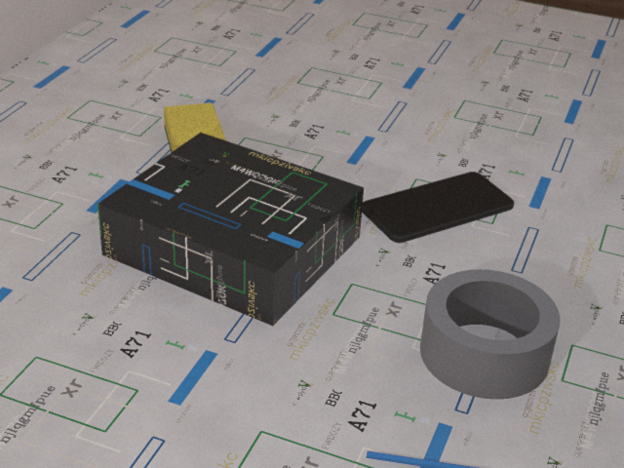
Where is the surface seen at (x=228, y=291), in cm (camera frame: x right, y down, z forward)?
(-7.2, 4.9, 86.8)

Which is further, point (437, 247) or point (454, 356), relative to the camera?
point (437, 247)

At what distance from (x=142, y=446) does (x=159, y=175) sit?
29.2 centimetres

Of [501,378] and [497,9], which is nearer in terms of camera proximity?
[501,378]

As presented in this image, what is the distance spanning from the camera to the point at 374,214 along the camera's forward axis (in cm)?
99.7

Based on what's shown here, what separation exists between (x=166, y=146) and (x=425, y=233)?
312 mm

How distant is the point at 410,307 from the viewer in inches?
35.10

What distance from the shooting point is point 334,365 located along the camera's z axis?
826 millimetres

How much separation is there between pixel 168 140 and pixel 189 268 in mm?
269

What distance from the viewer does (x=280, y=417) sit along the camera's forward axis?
2.540 ft

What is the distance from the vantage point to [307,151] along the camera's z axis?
3.635 feet

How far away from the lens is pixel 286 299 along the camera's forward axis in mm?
868

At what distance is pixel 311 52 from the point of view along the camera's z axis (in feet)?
4.330

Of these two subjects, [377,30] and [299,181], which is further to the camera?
[377,30]

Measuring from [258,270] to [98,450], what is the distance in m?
0.197

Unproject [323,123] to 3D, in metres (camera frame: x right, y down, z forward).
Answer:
(0.013, -0.128, 1.162)

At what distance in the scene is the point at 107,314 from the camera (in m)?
0.866
